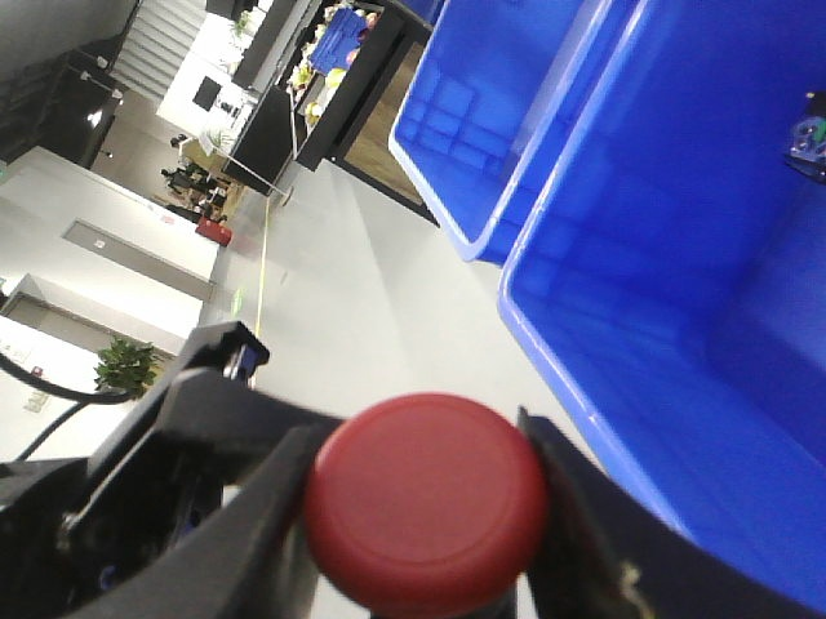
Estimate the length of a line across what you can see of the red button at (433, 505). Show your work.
Real span ≈ 3.5 cm
Endpoints: (303, 505), (547, 505)
Span in pixels = 547 − 303 = 244 px
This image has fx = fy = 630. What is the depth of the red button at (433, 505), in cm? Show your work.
Distance = focal length × real span ÷ span in pixels = 630 × 3.5 ÷ 244 = 9.0 cm
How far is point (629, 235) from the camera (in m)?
0.406
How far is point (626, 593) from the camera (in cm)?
6.4
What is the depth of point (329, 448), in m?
0.098
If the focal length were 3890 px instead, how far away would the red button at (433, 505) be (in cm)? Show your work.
Distance = focal length × real span ÷ span in pixels = 3890 × 3.5 ÷ 244 = 55.8 cm
